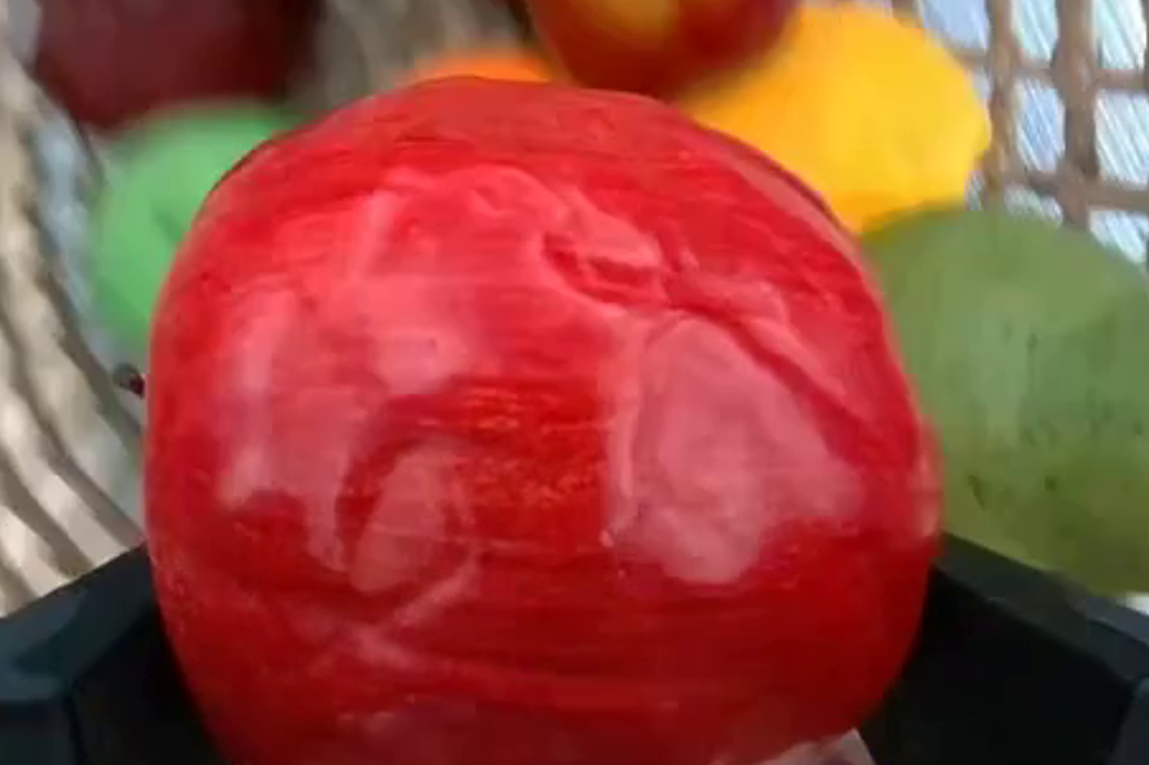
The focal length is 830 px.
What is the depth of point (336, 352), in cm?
6.4
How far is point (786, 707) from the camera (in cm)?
6.7
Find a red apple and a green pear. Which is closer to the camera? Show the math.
Red apple: pixel (537, 456), depth ≈ 6.1 cm
Green pear: pixel (1086, 415), depth ≈ 12.9 cm
Compare the depths: 6.1 < 12.9
Closer to the camera: red apple
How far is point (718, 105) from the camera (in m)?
0.189
